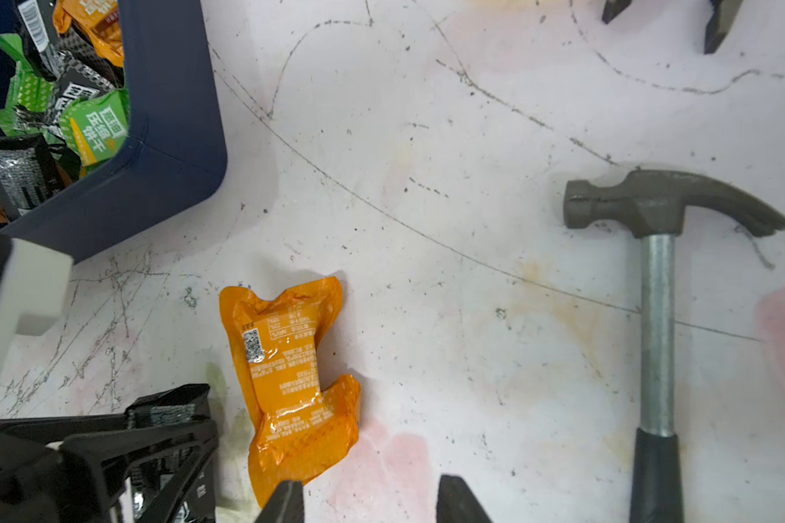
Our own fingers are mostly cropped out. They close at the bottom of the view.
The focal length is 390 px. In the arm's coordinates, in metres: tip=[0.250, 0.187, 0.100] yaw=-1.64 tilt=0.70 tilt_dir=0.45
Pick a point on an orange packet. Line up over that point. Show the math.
Orange packet: pixel (307, 421)
Where the gripper would land: (442, 426)
Offset right in the picture: about -0.056 m
Offset up in the picture: about 0.002 m
Picture right, in the arm's axes = (cos(yaw), sin(yaw)) = (cos(-1.64), sin(-1.64)) = (-0.069, -0.998)
Picture up, in the arm's axes = (-sin(yaw), cos(yaw)) = (0.998, -0.069)
Move = offset right * picture right + offset up * picture up = -0.056 * (-0.069, -0.998) + 0.002 * (0.998, -0.069) = (0.006, 0.056) m
Target = tip + move = (0.250, 0.187) + (0.006, 0.056) = (0.256, 0.243) m
Distance to move = sqrt(0.006^2 + 0.056^2) = 0.056 m
Lined up before moving (within 0.02 m)? 0.056 >= 0.02, so no
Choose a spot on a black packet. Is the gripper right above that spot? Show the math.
Black packet: pixel (17, 165)
Where the gripper would land: (442, 426)
Offset right in the picture: about -0.232 m
Offset up in the picture: about 0.126 m
Picture right, in the arm's axes = (cos(yaw), sin(yaw)) = (cos(-1.64), sin(-1.64)) = (-0.069, -0.998)
Picture up, in the arm's axes = (-sin(yaw), cos(yaw)) = (0.998, -0.069)
Move = offset right * picture right + offset up * picture up = -0.232 * (-0.069, -0.998) + 0.126 * (0.998, -0.069) = (0.142, 0.223) m
Target = tip + move = (0.250, 0.187) + (0.142, 0.223) = (0.392, 0.410) m
Distance to move = sqrt(0.142^2 + 0.223^2) = 0.264 m
Lined up (within 0.02 m)? 0.264 >= 0.02, so no
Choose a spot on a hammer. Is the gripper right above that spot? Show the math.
Hammer: pixel (647, 201)
Where the gripper would land: (442, 426)
Offset right in the picture: about 0.078 m
Offset up in the picture: about 0.083 m
Picture right, in the arm's axes = (cos(yaw), sin(yaw)) = (cos(-1.64), sin(-1.64)) = (-0.069, -0.998)
Picture up, in the arm's axes = (-sin(yaw), cos(yaw)) = (0.998, -0.069)
Move = offset right * picture right + offset up * picture up = 0.078 * (-0.069, -0.998) + 0.083 * (0.998, -0.069) = (0.077, -0.084) m
Target = tip + move = (0.250, 0.187) + (0.077, -0.084) = (0.327, 0.103) m
Distance to move = sqrt(0.077^2 + (-0.084)^2) = 0.114 m
Lined up (within 0.02 m)? 0.114 >= 0.02, so no
